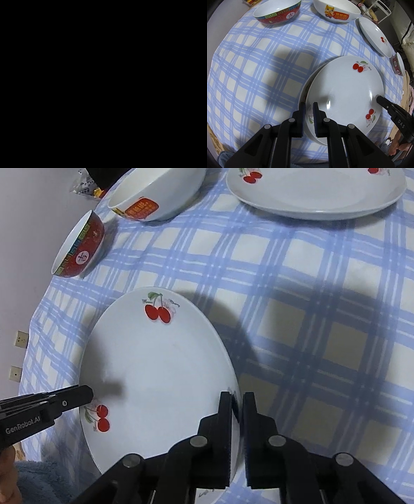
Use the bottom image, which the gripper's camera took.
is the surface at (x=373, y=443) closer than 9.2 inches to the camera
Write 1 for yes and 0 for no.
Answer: 1
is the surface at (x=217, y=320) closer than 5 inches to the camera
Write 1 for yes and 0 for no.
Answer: 0
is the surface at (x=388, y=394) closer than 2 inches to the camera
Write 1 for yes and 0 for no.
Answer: 0
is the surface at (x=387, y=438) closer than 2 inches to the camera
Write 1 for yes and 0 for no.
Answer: 0
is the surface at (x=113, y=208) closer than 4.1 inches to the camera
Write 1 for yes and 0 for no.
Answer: 0
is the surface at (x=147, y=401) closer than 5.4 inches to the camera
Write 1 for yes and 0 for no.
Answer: 0
